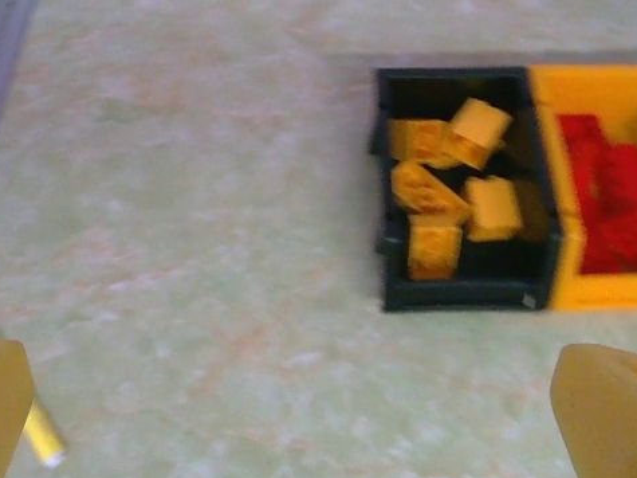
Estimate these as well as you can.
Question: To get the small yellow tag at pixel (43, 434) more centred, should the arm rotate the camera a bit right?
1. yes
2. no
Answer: 2

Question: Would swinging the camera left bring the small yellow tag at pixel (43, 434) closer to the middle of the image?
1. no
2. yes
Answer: 2

